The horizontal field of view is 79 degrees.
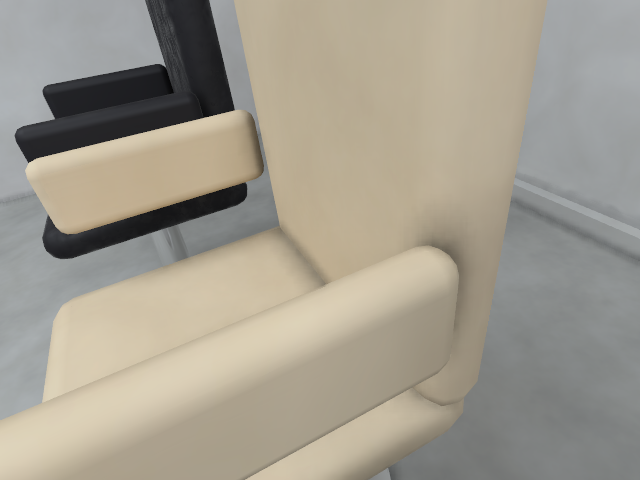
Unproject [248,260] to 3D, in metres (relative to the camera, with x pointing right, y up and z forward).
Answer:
(-0.128, -0.037, 0.697)

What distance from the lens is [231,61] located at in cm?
257.2

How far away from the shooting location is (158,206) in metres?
0.67

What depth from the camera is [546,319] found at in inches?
45.89

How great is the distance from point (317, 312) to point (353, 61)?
21.2cm

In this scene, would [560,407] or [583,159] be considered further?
[583,159]

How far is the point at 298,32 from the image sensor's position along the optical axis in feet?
1.32

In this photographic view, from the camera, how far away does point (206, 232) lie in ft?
5.93

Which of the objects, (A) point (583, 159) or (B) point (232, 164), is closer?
(B) point (232, 164)

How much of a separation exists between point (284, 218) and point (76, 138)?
1.498ft

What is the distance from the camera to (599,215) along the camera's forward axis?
1431 millimetres

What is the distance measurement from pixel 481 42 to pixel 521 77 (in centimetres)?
4.0

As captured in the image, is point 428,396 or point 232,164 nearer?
point 428,396

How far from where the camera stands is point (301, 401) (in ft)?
0.86

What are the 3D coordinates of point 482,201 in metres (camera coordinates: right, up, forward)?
(0.122, 0.029, 0.293)

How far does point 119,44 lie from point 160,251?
5.569ft

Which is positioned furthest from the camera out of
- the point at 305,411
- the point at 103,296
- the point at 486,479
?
the point at 486,479

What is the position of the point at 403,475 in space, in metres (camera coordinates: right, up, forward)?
(0.184, -0.518, 0.857)

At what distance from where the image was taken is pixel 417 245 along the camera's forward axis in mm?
336

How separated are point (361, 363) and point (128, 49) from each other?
8.612ft

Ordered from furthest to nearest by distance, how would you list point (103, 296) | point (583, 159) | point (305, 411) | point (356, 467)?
point (583, 159) > point (103, 296) > point (356, 467) > point (305, 411)

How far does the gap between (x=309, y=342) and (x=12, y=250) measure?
220.0 centimetres

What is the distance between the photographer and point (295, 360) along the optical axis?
0.796ft
